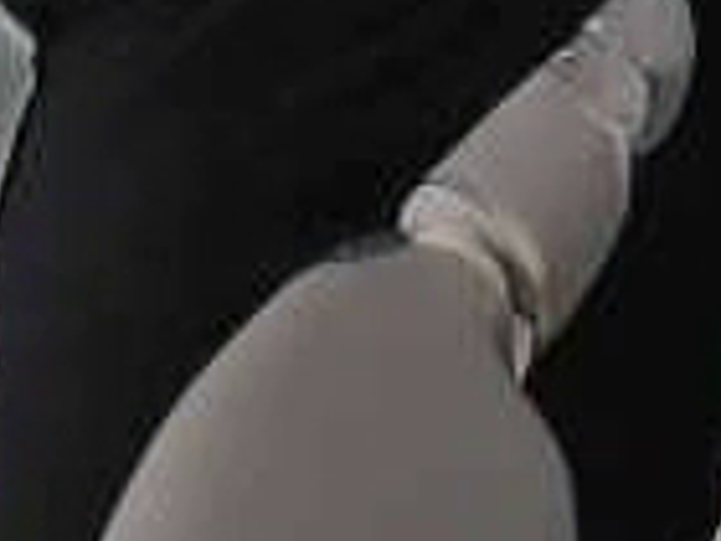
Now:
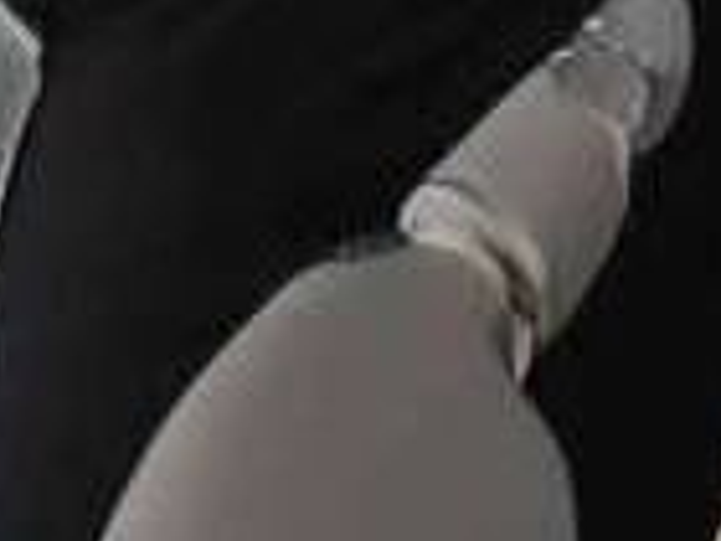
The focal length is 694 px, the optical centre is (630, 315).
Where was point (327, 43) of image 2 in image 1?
[322, 38]
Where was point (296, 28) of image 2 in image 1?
[291, 24]
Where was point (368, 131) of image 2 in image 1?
[364, 125]
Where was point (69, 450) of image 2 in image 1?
[68, 448]
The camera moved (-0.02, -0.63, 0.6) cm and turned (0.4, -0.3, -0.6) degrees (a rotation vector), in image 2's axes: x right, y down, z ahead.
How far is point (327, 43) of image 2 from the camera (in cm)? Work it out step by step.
Match in image 1: (322, 38)
Lens distortion: too large to triangulate
Depth by eye ≈ 101.8 cm
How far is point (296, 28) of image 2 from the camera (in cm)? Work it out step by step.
Match in image 1: (291, 24)
Lens distortion: too large to triangulate
Depth by eye ≈ 105.5 cm
